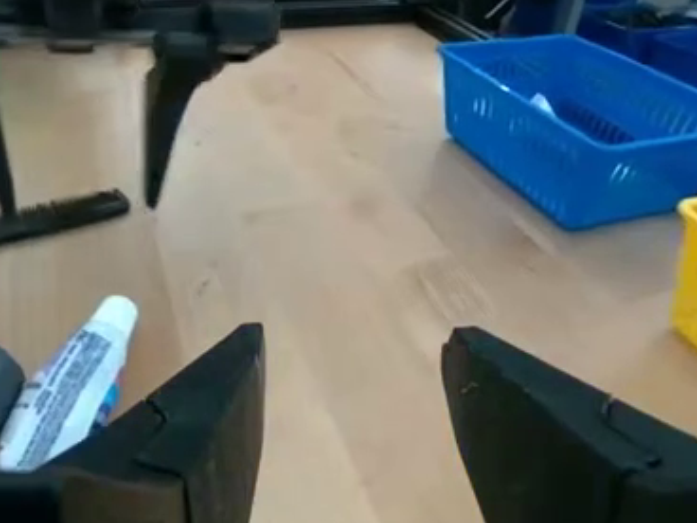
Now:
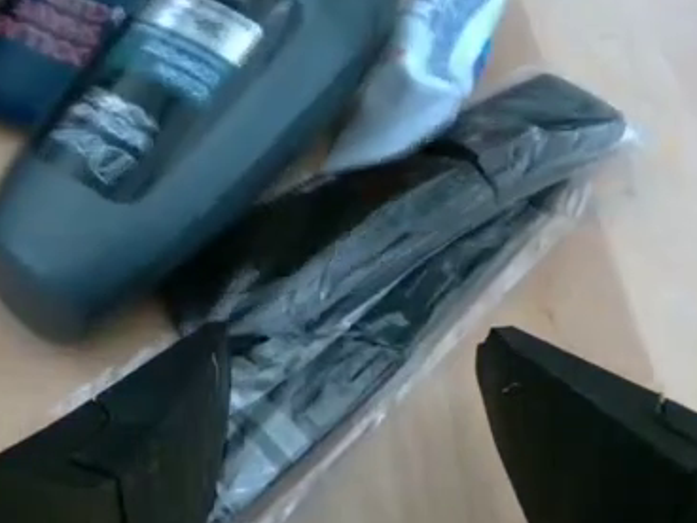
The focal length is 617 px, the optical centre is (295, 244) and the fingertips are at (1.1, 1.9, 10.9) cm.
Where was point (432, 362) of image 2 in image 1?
out of view
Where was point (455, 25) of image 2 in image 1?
[62, 409]
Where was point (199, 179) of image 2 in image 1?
out of view
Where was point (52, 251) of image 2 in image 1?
out of view
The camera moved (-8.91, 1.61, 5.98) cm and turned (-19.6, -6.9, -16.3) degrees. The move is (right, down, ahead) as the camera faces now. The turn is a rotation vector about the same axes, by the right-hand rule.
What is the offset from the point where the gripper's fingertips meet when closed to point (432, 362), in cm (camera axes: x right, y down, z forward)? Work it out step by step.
Same point in image 1: out of view, so can't triangulate
Depth ≈ 12.3 cm
Right of the camera = (x - centre x) × depth / focal length = (432 - 295) × 12.3 / 617 = 2.7 cm
Down from the camera = (y - centre y) × depth / focal length = (362 - 244) × 12.3 / 617 = 2.4 cm
Offset = (right, down, depth) - fingertips = (2.7, 2.4, 12.3) - (1.1, 1.9, 10.9) = (1.6, 0.5, 1.4) cm
If I closed now, would that point be between the fingertips? maybe
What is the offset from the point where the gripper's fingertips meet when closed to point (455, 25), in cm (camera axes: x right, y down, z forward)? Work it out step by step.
Same point in image 1: (62, 409)
Lens distortion: small
Corrected for the turn = (62, 409) rotated by (19.6, 6.9, 16.3) degrees = (141, 137)
Disparity in x = 141 - 455 = -314 px
Pixels from centre = 141 - 295 = -154 px
Depth = (focal length × move right - pixels from centre × move ahead) / disparity = (617 × (-8.91) - (-154) × 5.98) / (-314) = (-5497.47 - (-920.92)) / (-314) = -4576.55 / (-314) = 14.6 cm
Right of the camera = (x - centre x) × depth / focal length = (455 - 295) × 14.6 / 617 = 3.8 cm
Down from the camera = (y - centre y) × depth / focal length = (25 - 244) × 14.6 / 617 = -5.2 cm
Offset = (right, down, depth) - fingertips = (3.8, -5.2, 14.6) - (1.1, 1.9, 10.9) = (2.7, -7.1, 3.7) cm
If I closed now, would that point be between the fingertips? no
